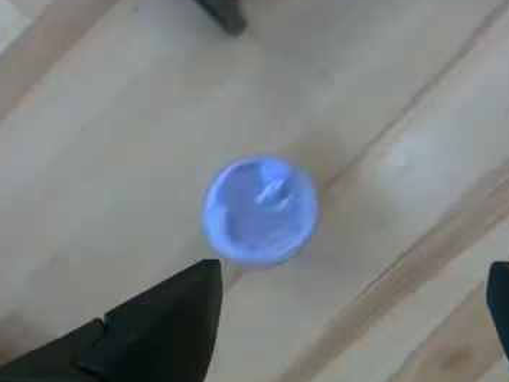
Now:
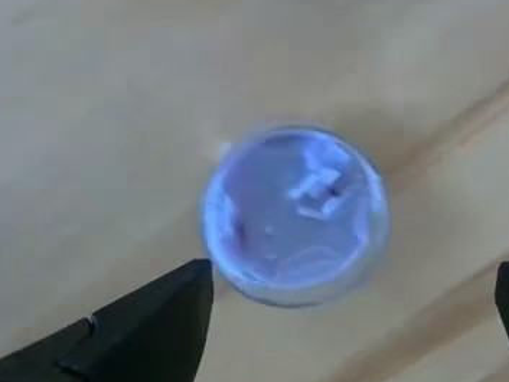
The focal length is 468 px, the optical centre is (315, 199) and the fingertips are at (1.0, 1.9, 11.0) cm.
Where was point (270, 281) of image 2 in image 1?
[253, 257]
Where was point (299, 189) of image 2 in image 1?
[262, 195]
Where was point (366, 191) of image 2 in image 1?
[302, 189]
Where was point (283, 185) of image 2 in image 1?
[253, 194]
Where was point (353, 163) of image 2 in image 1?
[292, 173]
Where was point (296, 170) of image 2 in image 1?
[258, 183]
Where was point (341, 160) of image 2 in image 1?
[284, 172]
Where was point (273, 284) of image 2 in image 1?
[257, 257]
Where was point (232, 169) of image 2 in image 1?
[219, 188]
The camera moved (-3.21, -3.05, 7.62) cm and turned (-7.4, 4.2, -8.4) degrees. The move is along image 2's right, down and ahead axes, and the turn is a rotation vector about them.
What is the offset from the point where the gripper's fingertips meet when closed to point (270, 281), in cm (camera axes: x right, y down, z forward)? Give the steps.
Same point in image 1: (253, 257)
Lens distortion: small
Corrected for the turn = (253, 257) rotated by (7.4, -4.2, 8.4) degrees = (215, 185)
Disparity in y = 185 - 281 = -96 px
Pixels from centre = 185 - 199 = -14 px
Depth = (focal length · move down - pixels from centre · move ahead) / disparity = (468 · (-3.05) - (-14) · 7.62) / (-96) = (-1427.4 - (-106.68)) / (-96) = -1320.72 / (-96) = 13.8 cm
Right of the camera = (x - centre x) · depth / focal length = (270 - 315) · 13.8 / 468 = -1.3 cm
Down from the camera = (y - centre y) · depth / focal length = (281 - 199) · 13.8 / 468 = 2.4 cm
Offset = (right, down, depth) - fingertips = (-1.3, 2.4, 13.8) - (1.0, 1.9, 11.0) = (-2.3, 0.5, 2.8) cm
If I closed now, would that point be between the fingertips? no
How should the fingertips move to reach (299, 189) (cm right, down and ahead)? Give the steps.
Same point in image 1: (262, 195)
Lens distortion: small
Corrected for the turn = (262, 195) rotated by (7.4, -4.2, 8.4) degrees = (232, 123)
Disparity in x = 232 - 299 = -67 px
Pixels from centre = 232 - 315 = -83 px
Depth = (focal length · move right - pixels from centre · move ahead) / disparity = (468 · (-3.21) - (-83) · 7.62) / (-67) = (-1502.28 - (-632.46)) / (-67) = -869.82 / (-67) = 13.0 cm
Right of the camera = (x - centre x) · depth / focal length = (299 - 315) · 13.0 / 468 = -0.4 cm
Down from the camera = (y - centre y) · depth / focal length = (189 - 199) · 13.0 / 468 = -0.3 cm
Offset = (right, down, depth) - fingertips = (-0.4, -0.3, 13.0) - (1.0, 1.9, 11.0) = (-1.4, -2.2, 2.0) cm
If I closed now, would that point be between the fingertips? no
